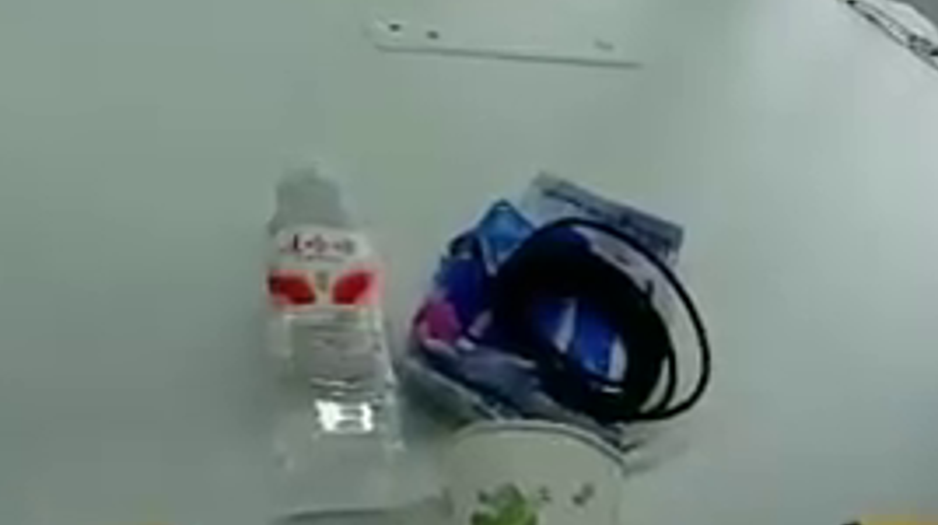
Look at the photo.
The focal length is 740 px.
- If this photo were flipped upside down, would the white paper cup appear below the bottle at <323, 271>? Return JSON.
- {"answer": "no"}
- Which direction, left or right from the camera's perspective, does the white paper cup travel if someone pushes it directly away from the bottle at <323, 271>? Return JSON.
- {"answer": "right"}
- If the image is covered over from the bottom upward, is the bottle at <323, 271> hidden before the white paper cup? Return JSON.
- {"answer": "no"}
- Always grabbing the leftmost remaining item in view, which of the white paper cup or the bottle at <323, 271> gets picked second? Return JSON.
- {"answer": "the white paper cup"}
